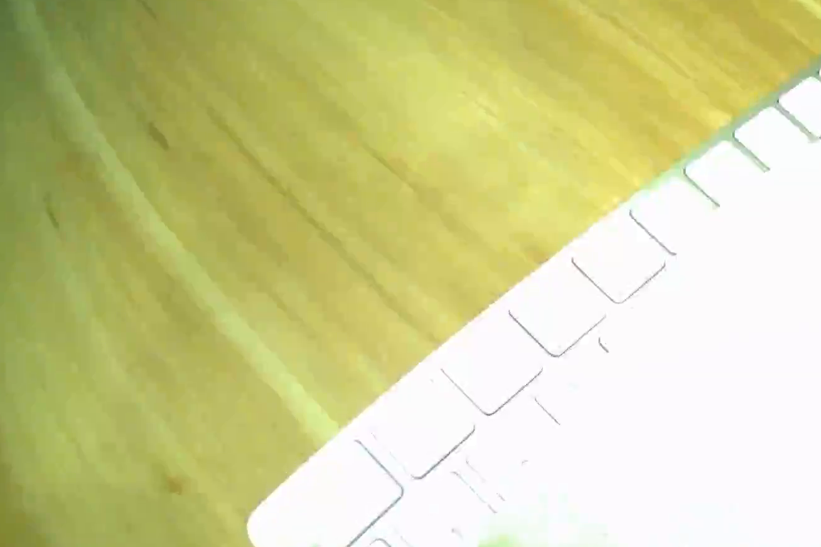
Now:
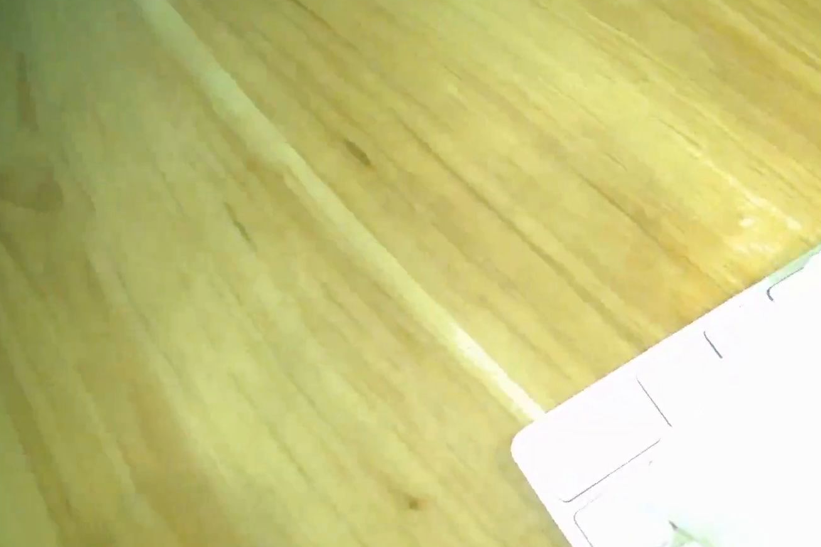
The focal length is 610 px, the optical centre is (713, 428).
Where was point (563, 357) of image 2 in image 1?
[330, 333]
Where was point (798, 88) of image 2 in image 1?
[606, 54]
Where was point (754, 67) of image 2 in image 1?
[561, 34]
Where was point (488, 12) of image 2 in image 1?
out of view
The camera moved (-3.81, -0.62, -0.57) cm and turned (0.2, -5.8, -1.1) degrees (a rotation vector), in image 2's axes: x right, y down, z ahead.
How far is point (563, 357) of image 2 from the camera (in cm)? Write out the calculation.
In image 1: (330, 333)
Lens distortion: too large to triangulate
Estimated depth: about 14.7 cm
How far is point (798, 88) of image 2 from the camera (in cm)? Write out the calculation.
In image 1: (606, 54)
Lens distortion: too large to triangulate
Estimated depth: about 18.0 cm
